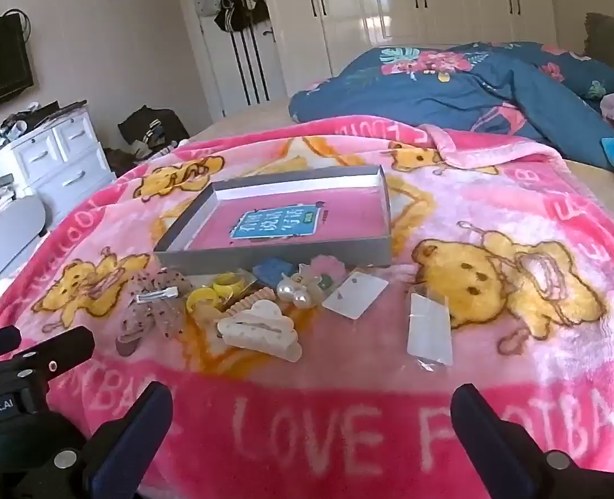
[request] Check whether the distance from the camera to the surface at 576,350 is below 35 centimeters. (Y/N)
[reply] Y
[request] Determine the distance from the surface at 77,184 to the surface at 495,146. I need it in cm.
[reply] 169 centimeters
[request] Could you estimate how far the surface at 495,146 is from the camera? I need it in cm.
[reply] Somewhere near 58 centimeters.
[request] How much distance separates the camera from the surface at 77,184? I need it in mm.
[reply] It's about 1382 millimeters away.
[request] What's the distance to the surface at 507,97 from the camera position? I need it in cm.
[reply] Close to 63 centimeters.
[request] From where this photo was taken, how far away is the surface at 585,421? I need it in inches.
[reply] Its depth is about 7 inches.
